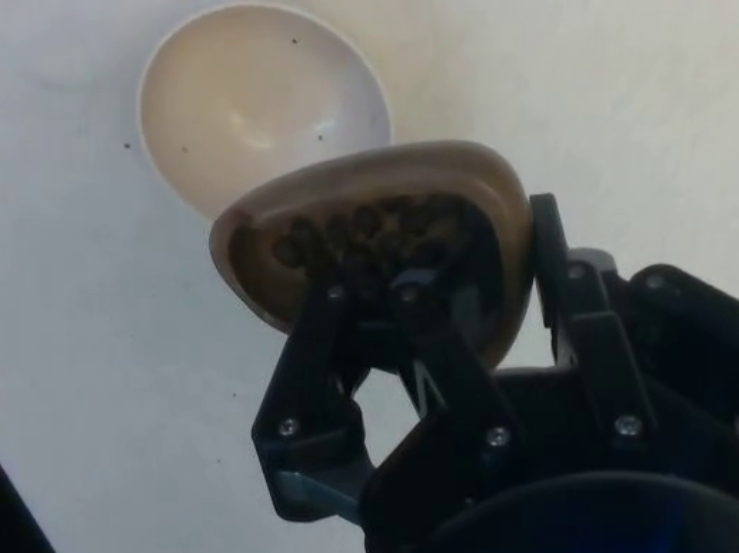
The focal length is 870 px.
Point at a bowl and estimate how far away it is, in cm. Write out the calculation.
Pixel: (256, 93)
Edges: (145, 143), (358, 52)
Size in pixels = sqrt((358 - 145)^2 + (143 - 52)^2) = 232 px
Physical size: about 11.2 cm
Distance = focal length * physical size / size in pixels = 870 * 11.2 / 232 = 42.0 cm
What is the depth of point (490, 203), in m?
0.20
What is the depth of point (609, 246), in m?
0.51
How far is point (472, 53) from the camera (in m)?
0.44
